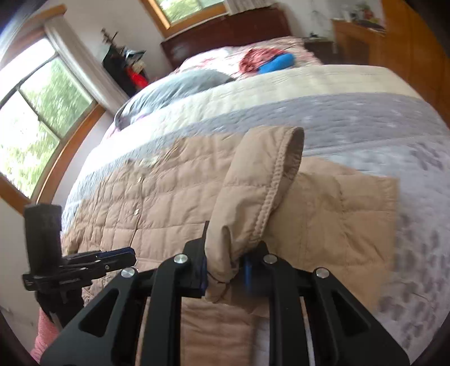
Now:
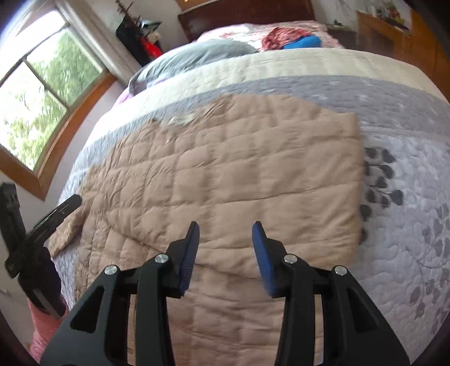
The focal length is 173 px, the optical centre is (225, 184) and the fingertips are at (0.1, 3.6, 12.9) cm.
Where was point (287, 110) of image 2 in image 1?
[225, 149]
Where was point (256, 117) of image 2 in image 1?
[200, 158]
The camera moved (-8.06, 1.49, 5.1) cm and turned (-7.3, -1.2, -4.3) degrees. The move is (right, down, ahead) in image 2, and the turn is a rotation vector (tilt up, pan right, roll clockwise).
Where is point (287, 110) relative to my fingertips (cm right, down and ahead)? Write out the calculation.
Match in image 1: (225, 149)
Lens distortion: too large to triangulate
Estimated depth ~ 24.8 cm
Right of the camera ~ 10.0 cm
Down from the camera ~ -12.0 cm
From the fingertips = (right, down, depth) - fingertips = (10.0, -12.0, 24.8) - (0.1, 3.6, 12.9) = (9.9, -15.6, 11.9) cm
Between the fingers? no
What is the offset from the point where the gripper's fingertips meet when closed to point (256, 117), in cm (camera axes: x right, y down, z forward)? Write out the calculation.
Match in image 1: (200, 158)
Lens distortion: small
With the camera's turn undone = (200, 158) rotated by (7.3, 1.2, 4.3) degrees = (206, 133)
Shift in x = 206 - 256 = -50 px
Pixels from centre = 206 - 225 = -19 px
Depth = (focal length * move right - pixels from centre * move ahead) / shift = (173 * (-8.06) - (-19) * 5.1) / (-50) = (-1394.38 - (-96.9)) / (-50) = -1297.48 / (-50) = 25.9 cm
Right of the camera ~ 4.9 cm
Down from the camera ~ -10.6 cm
From the fingertips = (right, down, depth) - fingertips = (4.9, -10.6, 25.9) - (0.1, 3.6, 12.9) = (4.8, -14.2, 13.0) cm
Between the fingers? no
